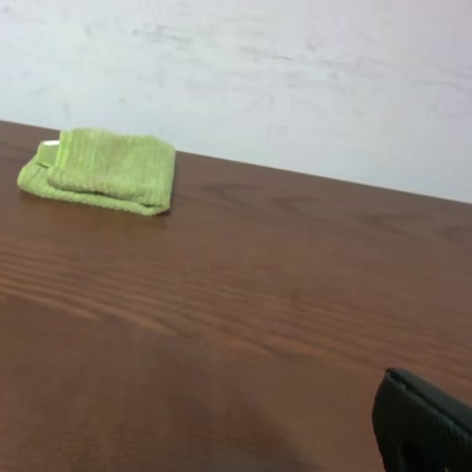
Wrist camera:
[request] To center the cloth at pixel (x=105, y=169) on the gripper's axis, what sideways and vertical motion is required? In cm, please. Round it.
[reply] The gripper should go 8 centimeters left and 7 centimeters down.
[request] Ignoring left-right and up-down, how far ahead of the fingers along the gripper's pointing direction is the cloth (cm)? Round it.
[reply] It's 40 centimeters.
